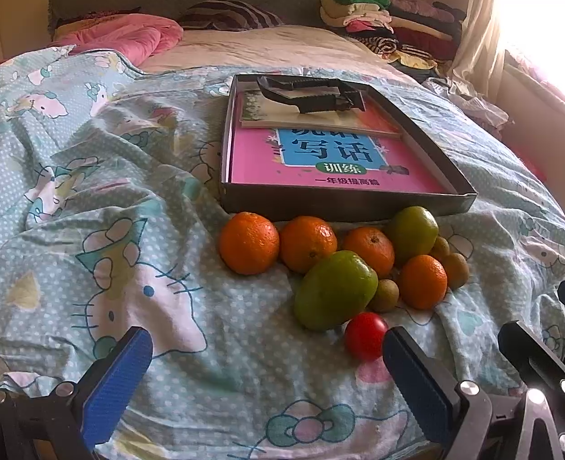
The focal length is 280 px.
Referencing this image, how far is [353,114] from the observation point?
1.136ft

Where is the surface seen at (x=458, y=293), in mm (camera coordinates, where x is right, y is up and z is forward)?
(139, -47, 182)

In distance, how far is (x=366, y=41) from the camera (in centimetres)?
134.0

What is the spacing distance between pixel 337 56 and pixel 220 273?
848 millimetres

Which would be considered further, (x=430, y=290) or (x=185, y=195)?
(x=185, y=195)

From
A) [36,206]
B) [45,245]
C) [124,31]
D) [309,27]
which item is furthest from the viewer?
[309,27]

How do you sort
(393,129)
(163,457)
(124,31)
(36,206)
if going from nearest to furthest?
(163,457), (36,206), (393,129), (124,31)

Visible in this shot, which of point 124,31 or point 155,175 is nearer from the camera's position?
point 155,175

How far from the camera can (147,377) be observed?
0.122 m

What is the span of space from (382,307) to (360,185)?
11.9cm

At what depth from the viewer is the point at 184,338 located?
13.8cm

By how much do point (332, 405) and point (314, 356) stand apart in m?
0.032

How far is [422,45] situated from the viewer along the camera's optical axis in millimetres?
1352

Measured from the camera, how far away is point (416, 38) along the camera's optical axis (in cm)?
133.6

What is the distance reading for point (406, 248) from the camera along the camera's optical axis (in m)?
0.191

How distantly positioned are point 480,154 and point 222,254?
41.4cm

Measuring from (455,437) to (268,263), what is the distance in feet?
0.471

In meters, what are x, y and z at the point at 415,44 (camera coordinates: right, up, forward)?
(0.875, 1.216, 1.360)

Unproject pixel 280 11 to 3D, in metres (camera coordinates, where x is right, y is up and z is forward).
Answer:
(0.005, 1.547, 1.513)

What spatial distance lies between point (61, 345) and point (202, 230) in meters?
0.123

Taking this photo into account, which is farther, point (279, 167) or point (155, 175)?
point (279, 167)

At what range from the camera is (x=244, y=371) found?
0.457ft

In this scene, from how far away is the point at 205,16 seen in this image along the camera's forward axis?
1.205m
